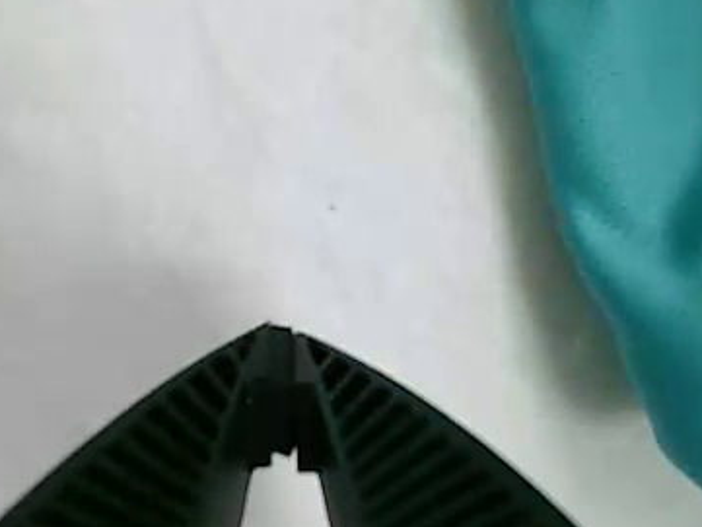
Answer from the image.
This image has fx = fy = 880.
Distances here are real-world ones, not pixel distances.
Quick check: how far is pixel (100, 368) from pixel (28, 32)? A rough figure will do. Reply in plain English.
Estimated: 6 cm.
Find the depth of pixel (697, 335). A rough figure will do. Reply in plain English.
Roughly 14 cm.
Tell me how far into the scene pixel (586, 267) sits, measured from the camera. A rough figure will do. Reply in plain English.
Looks like 14 cm.
Measure pixel (697, 335) to pixel (67, 434), straight line. A rough figure will do. Reply in plain English.
Best guess: 11 cm.
